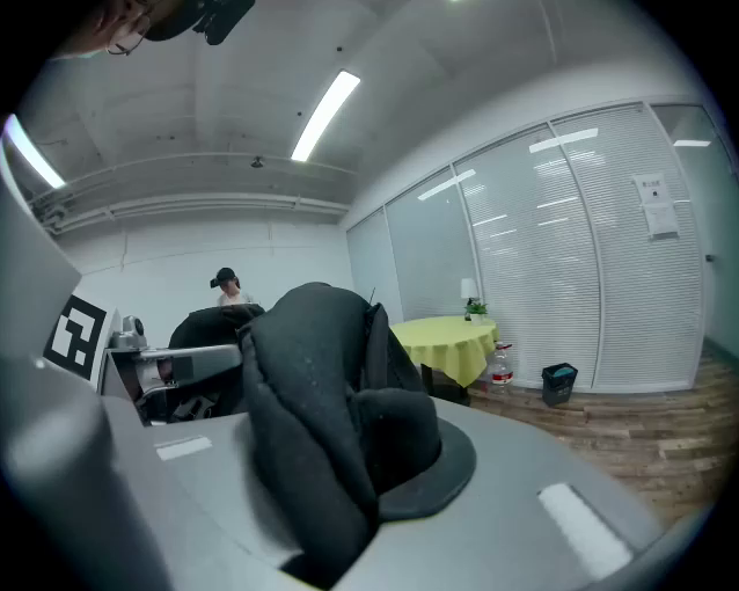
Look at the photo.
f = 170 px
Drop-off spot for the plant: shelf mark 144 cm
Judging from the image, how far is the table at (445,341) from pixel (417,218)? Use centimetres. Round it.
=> roughly 165 centimetres
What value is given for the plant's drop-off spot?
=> The drop-off spot for the plant is given as 144 cm.
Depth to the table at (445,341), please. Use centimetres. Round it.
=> roughly 106 centimetres
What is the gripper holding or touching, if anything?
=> a black fabric item
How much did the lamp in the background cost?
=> The photo can't show what the lamp cost, so I can't tell.
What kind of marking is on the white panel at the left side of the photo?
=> It has a black and white square marker pattern, like a fiducial tag.
